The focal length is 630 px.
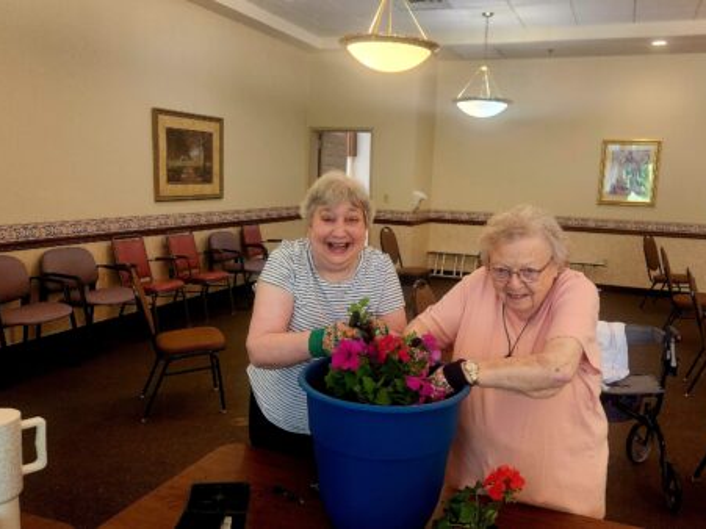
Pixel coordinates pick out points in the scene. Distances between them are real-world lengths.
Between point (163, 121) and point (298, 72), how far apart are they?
286cm

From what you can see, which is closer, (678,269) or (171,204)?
(171,204)

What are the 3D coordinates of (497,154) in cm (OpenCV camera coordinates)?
(204, -157, 879)

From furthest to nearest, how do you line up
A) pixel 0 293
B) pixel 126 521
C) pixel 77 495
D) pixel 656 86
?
pixel 656 86, pixel 0 293, pixel 77 495, pixel 126 521

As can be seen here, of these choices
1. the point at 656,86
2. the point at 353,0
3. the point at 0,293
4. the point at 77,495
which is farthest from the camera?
the point at 656,86

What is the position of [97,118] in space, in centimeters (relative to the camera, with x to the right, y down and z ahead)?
(-217, -125, 548)

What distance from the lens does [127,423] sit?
3.75 m

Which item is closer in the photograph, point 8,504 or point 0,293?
point 8,504

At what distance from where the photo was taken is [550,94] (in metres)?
8.39

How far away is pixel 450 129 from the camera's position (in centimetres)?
903

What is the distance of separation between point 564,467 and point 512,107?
7942mm

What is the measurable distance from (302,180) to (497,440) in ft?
25.5

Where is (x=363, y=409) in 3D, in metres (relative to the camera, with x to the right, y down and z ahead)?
(0.02, 0.22, 0.97)

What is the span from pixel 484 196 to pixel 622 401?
6.25 m

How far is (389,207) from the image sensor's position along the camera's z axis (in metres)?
8.78

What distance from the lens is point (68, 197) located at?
529cm

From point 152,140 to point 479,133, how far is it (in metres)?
4.67

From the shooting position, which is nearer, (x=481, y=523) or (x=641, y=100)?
(x=481, y=523)

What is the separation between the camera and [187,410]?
396 centimetres

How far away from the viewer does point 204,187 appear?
22.6 ft

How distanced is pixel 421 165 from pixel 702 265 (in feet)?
12.9

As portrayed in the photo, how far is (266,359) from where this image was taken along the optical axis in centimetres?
145

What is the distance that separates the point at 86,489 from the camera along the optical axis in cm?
297
